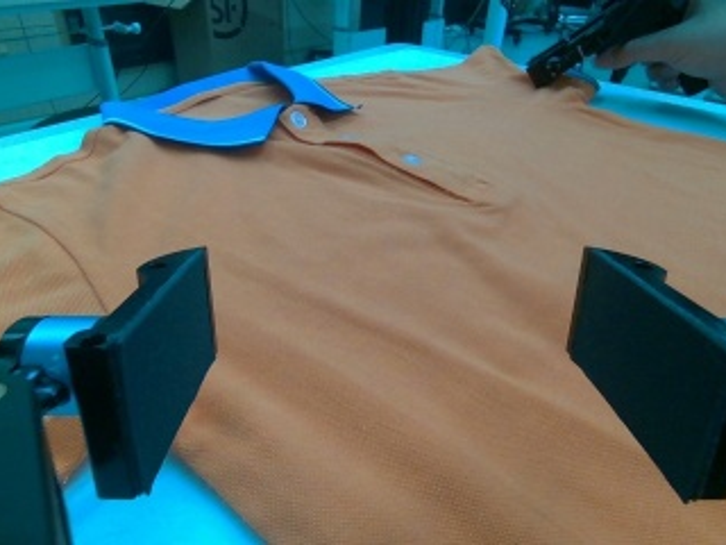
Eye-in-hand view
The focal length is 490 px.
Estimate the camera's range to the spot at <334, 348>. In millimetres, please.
Approx. 182mm.

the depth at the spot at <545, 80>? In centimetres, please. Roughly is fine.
Approx. 47cm.

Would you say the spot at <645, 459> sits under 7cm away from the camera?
Nope.

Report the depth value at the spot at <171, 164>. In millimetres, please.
Approx. 295mm.

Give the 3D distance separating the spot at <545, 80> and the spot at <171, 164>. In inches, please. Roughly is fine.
Approx. 14in.

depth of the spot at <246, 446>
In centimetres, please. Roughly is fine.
Approx. 15cm.

